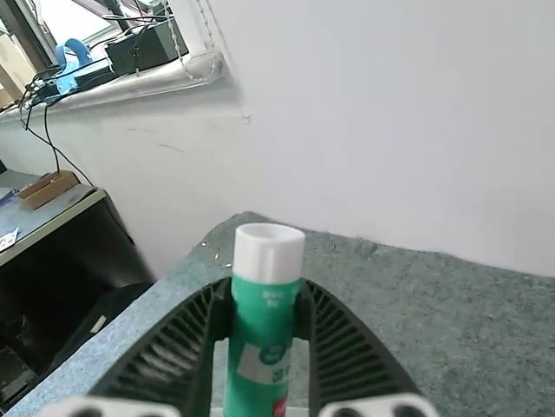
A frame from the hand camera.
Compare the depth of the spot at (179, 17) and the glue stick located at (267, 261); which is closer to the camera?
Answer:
the glue stick located at (267, 261)
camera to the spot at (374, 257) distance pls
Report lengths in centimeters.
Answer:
54.8 cm
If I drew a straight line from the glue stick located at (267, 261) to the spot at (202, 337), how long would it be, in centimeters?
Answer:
2.7 cm
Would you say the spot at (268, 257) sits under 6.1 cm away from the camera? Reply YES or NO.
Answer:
NO
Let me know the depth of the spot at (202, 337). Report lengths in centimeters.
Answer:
9.8 cm
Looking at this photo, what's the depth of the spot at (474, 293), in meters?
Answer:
0.449 m
